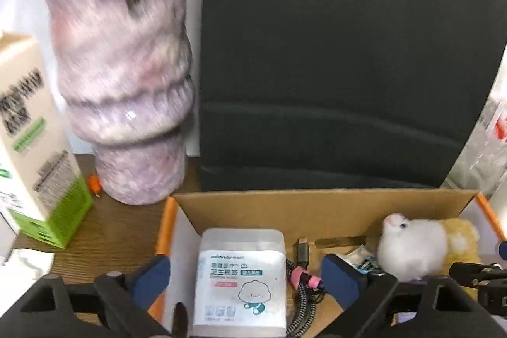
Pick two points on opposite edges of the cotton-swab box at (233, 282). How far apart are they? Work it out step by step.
Physical size ≈ 6.2 cm
Edges: (195, 282), (286, 284)
Apparent size = sqrt((286 - 195)^2 + (284 - 282)^2) = 91 px
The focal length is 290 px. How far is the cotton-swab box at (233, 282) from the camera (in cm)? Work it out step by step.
Depth = focal length * physical size / apparent size = 290 * 6.2 / 91 = 19.8 cm
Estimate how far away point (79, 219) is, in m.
0.275
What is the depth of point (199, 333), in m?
0.169
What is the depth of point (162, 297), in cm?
16.6
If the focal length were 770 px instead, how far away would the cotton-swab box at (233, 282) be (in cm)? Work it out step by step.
Depth = focal length * physical size / apparent size = 770 * 6.2 / 91 = 52.5 cm
